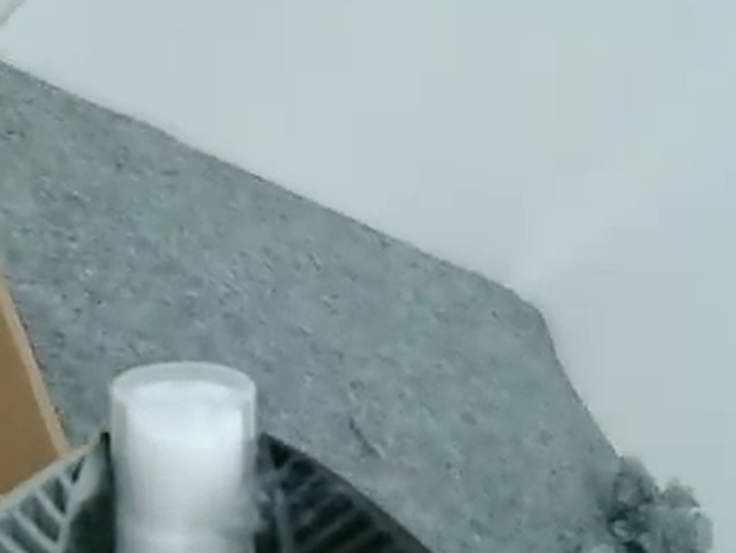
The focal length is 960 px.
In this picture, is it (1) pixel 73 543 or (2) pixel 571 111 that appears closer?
(1) pixel 73 543

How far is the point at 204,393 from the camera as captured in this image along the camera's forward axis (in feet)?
0.425

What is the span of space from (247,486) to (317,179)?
0.593m

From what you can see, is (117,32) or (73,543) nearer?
(73,543)

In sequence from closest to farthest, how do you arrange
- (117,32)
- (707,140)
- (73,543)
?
1. (73,543)
2. (117,32)
3. (707,140)

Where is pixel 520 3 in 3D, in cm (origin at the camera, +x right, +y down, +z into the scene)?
(9.8, -17.9, 66.9)

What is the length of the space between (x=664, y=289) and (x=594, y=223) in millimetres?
85

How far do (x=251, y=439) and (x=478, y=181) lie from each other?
2.163 feet

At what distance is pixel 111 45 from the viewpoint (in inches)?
22.57

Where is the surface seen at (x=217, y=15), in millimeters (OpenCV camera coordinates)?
(-92, -158, 589)

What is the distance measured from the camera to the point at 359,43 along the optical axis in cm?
64.2

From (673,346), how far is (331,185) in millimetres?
288

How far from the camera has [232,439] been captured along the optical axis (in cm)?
12.4

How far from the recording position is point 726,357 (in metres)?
0.739

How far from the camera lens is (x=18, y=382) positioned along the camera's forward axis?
29.3 centimetres

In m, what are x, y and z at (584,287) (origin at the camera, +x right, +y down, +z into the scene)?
(0.176, 0.010, 0.823)

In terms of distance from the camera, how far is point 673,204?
0.791 m

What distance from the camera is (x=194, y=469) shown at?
0.122 meters

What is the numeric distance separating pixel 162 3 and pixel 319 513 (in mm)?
507

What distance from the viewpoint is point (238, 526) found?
0.125 metres

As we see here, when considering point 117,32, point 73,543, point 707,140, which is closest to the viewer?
point 73,543

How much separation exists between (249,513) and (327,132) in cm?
57.4
